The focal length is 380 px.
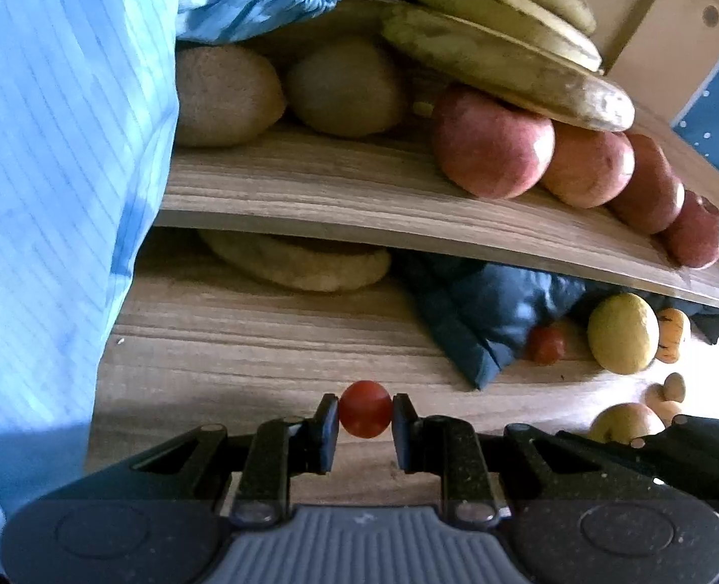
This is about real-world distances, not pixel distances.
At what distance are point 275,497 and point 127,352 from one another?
0.478ft

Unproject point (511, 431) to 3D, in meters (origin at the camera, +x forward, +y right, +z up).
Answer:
(0.088, 0.040, -0.037)

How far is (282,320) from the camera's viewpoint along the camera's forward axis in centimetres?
19.5

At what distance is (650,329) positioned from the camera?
0.195 m

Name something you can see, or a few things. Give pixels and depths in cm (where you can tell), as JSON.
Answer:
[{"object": "small red cherry tomato", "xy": [364, 407], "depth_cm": 14.8}, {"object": "blue sleeve", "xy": [49, 190]}]

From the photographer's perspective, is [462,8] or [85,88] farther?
[462,8]

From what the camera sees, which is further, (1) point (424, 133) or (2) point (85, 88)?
(1) point (424, 133)

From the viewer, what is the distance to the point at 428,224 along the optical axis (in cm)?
16.4

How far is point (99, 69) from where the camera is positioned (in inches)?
2.93

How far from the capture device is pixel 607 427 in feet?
0.554

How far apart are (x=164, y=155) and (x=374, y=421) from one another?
5.31 inches

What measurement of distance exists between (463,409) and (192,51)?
0.725 feet

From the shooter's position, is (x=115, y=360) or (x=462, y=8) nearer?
(x=462, y=8)

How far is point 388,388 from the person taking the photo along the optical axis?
189mm

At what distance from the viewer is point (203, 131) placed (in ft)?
0.458

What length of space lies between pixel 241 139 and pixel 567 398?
24.0 centimetres

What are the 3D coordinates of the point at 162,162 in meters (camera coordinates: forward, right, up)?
(0.121, -0.074, 0.050)

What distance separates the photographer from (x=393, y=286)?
222 millimetres
